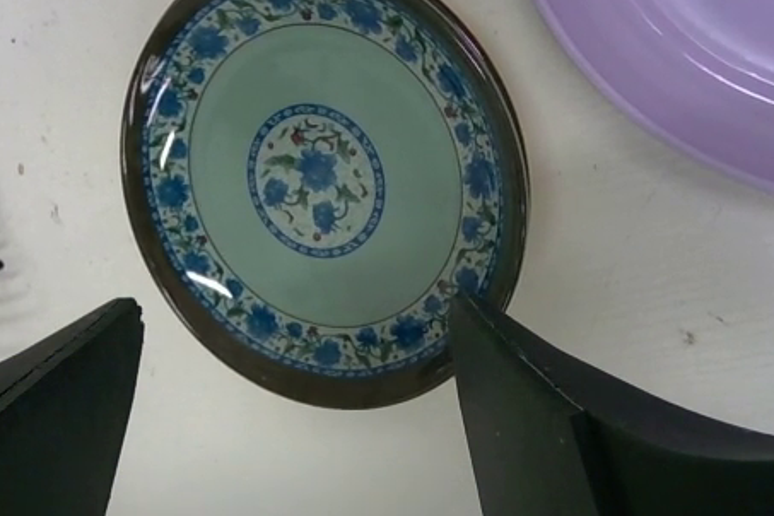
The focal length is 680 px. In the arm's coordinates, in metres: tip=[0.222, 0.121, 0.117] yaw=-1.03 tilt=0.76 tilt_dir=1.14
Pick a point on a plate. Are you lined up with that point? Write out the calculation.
Plate: at (323, 149)
Going straight down, the gripper lands at: (416, 225)
Offset right in the picture ~ -0.033 m
Offset up in the picture ~ 0.022 m
Picture right, in the arm's axes = (cos(yaw), sin(yaw)) = (cos(-1.03), sin(-1.03)) = (0.515, -0.857)
Picture up, in the arm's axes = (-sin(yaw), cos(yaw)) = (0.857, 0.515)
Move = offset right * picture right + offset up * picture up = -0.033 * (0.515, -0.857) + 0.022 * (0.857, 0.515) = (0.002, 0.040) m
Goal = tip + move = (0.222, 0.121) + (0.002, 0.040) = (0.224, 0.161) m
Length of the move = sqrt(0.002**2 + 0.040**2) = 0.040 m
Lined up (within 0.02 m)? 0.040 >= 0.02, so no
